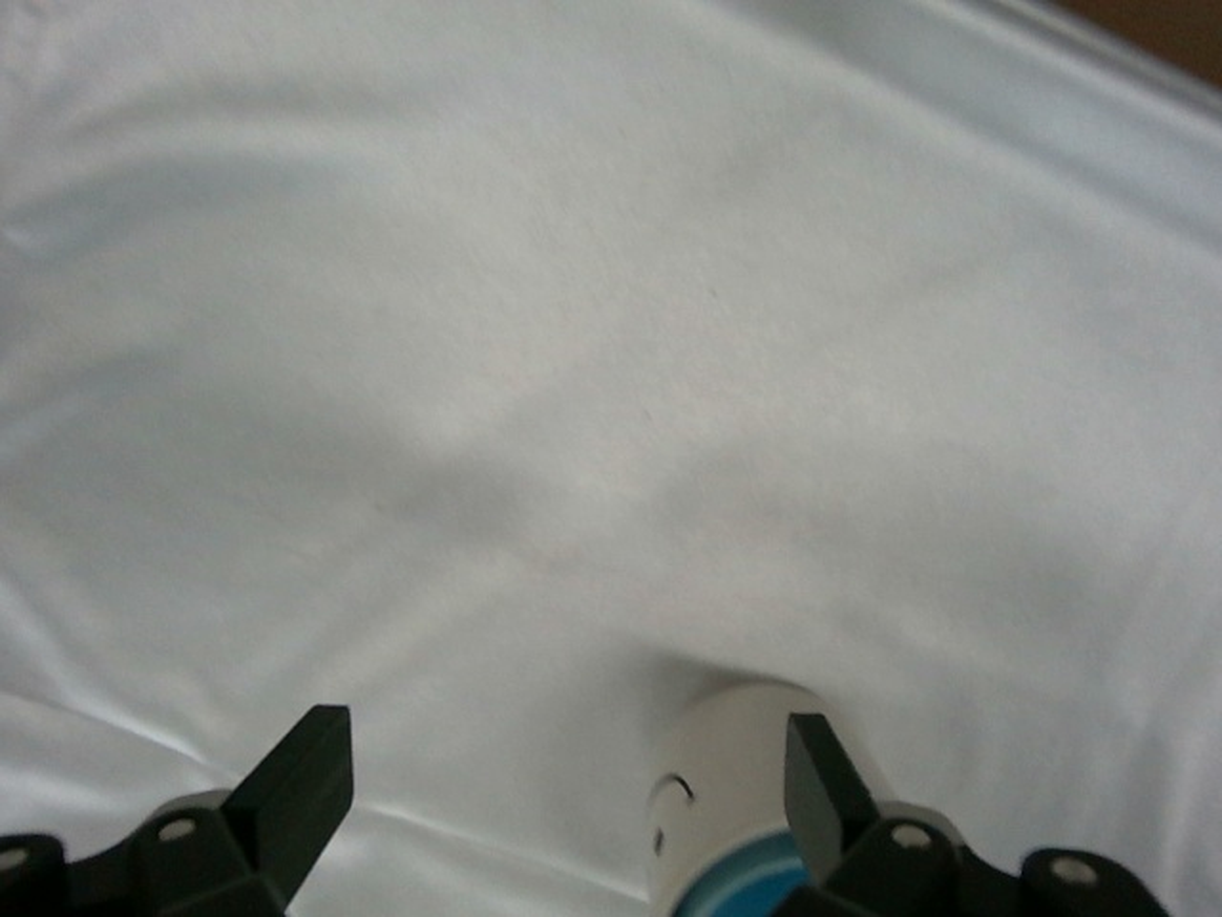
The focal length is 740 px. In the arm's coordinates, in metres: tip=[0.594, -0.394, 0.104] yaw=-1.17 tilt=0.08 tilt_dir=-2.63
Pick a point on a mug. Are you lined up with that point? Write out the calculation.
Mug: at (724, 784)
Where the gripper would land: (586, 587)
Error right in the image ≈ 0.043 m
Error up in the image ≈ -0.045 m
Image right, in the arm's axes = (cos(yaw), sin(yaw)) = (cos(-1.17), sin(-1.17)) = (0.390, -0.921)
Image up, in the arm's axes = (-sin(yaw), cos(yaw)) = (0.921, 0.390)
Move = error right × image right + error up × image up = 0.043 × (0.390, -0.921) + (-0.045) × (0.921, 0.390) = (-0.025, -0.057) m
New position = tip + move = (0.594, -0.394) + (-0.025, -0.057) = (0.569, -0.451) m
Length of the move = √((-0.025)² + (-0.057)²) = 0.062 m
Lined up (within 0.02 m)? 0.062 ≥ 0.02, so no
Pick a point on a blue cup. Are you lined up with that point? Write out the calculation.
Blue cup: at (766, 889)
Where the gripper would land: (586, 587)
Error right in the image ≈ 0.048 m
Error up in the image ≈ -0.051 m
Image right, in the arm's axes = (cos(yaw), sin(yaw)) = (cos(-1.17), sin(-1.17)) = (0.390, -0.921)
Image up, in the arm's axes = (-sin(yaw), cos(yaw)) = (0.921, 0.390)
Move = error right × image right + error up × image up = 0.048 × (0.390, -0.921) + (-0.051) × (0.921, 0.390) = (-0.028, -0.064) m
New position = tip + move = (0.594, -0.394) + (-0.028, -0.064) = (0.566, -0.458) m
Length of the move = √((-0.028)² + (-0.064)²) = 0.070 m
Lined up (within 0.02 m)? 0.070 ≥ 0.02, so no
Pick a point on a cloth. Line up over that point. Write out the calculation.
Cloth: at (573, 287)
Where the gripper would land: (586, 587)
Error right in the image ≈ -0.001 m
Error up in the image ≈ 0.107 m
Image right, in the arm's axes = (cos(yaw), sin(yaw)) = (cos(-1.17), sin(-1.17)) = (0.390, -0.921)
Image up, in the arm's axes = (-sin(yaw), cos(yaw)) = (0.921, 0.390)
Move = error right × image right + error up × image up = -0.001 × (0.390, -0.921) + 0.107 × (0.921, 0.390) = (0.098, 0.043) m
New position = tip + move = (0.594, -0.394) + (0.098, 0.043) = (0.692, -0.351) m
Length of the move = √(0.098² + 0.043²) = 0.107 m
Lined up already (within 0.02 m)? 0.107 ≥ 0.02, so no
